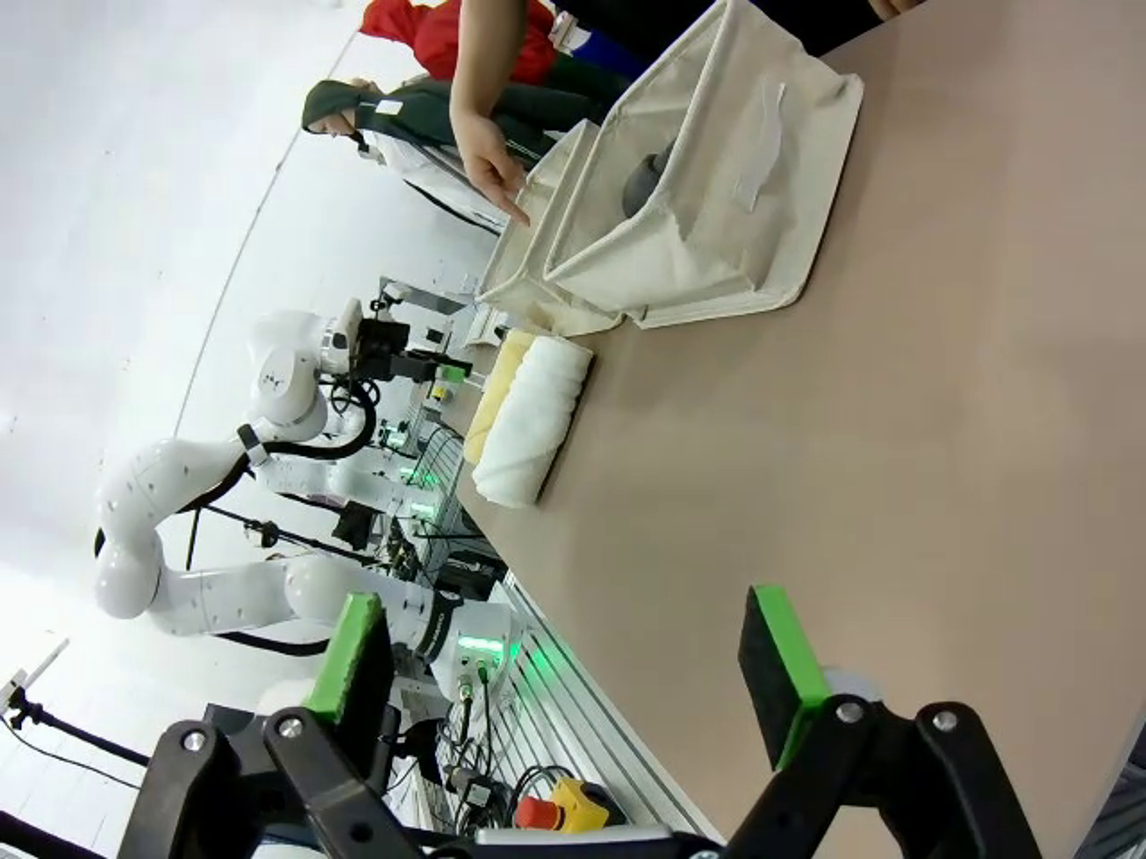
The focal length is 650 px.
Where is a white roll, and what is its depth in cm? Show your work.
Pixel: (530, 425)
Edge pixels: (495, 501), (569, 343)
Size in the image = √((569 − 495)² + (501 − 343)²) = 174 px
Real size ≈ 20.7 cm
Distance = focal length × real size ÷ size in the image = 650 × 20.7 ÷ 174 = 77.3 cm
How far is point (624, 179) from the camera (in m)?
0.660
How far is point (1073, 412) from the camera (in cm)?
21.7
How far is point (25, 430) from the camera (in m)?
3.489
